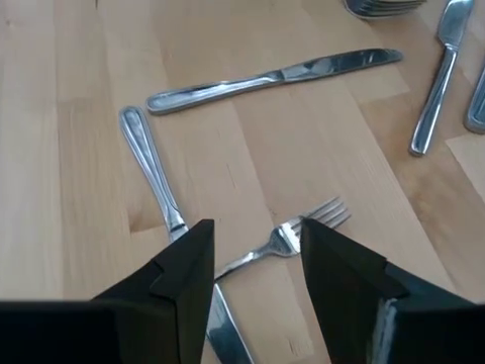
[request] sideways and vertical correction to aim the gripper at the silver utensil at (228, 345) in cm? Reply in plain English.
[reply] For the TCP to aim directly at the silver utensil at (228, 345), the required in-plane correction is 1.0 cm to the left and 9.8 cm down.
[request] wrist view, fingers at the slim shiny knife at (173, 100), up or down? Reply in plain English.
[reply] To face the slim shiny knife at (173, 100) head-on, the arm should shift in its camera frame up.
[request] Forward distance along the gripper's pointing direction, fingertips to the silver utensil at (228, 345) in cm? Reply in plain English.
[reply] The along-axis distance from the fingertips to the silver utensil at (228, 345) works out to 4.6 cm.
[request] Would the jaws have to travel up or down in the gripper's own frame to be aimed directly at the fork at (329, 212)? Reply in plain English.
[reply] In the end effector's frame, pointing straight at the fork at (329, 212) requires the gripper to move down.
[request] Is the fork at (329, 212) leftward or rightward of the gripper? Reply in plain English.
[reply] In the photo, the fork at (329, 212) is found to the right of the gripper.
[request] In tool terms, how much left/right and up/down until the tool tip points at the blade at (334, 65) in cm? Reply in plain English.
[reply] In the wrist camera view, aligning the jaws with the blade at (334, 65) takes a move of 7.8 cm to the right and 5.1 cm up.
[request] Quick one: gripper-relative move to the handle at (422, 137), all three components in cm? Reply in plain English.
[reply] The fingertips will meet the handle at (422, 137) after a gripper-frame move of 13.2 cm to the right, 0.2 cm up and 13.9 cm forward.
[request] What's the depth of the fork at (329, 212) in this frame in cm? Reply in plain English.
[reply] The fork at (329, 212) is at a depth of 21.9 cm.
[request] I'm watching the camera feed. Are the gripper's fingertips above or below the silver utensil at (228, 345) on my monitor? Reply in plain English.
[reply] In the picture, the gripper's fingertips are above the silver utensil at (228, 345).
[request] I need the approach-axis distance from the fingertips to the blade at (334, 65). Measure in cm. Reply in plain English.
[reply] Depth-wise, along the approach, the blade at (334, 65) lies in front of the fingers by 19.3 cm.
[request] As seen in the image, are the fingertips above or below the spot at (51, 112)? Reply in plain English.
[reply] The fingertips appear below the spot at (51, 112) in the image.
